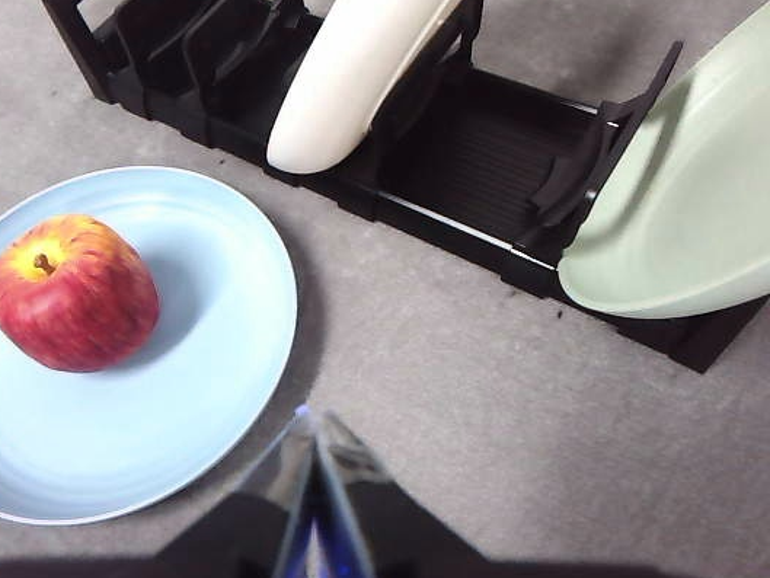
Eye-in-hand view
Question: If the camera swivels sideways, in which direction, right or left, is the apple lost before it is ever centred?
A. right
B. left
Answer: A

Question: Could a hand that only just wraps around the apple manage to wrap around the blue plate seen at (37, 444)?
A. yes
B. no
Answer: B

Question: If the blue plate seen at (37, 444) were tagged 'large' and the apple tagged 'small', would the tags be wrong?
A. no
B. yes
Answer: A

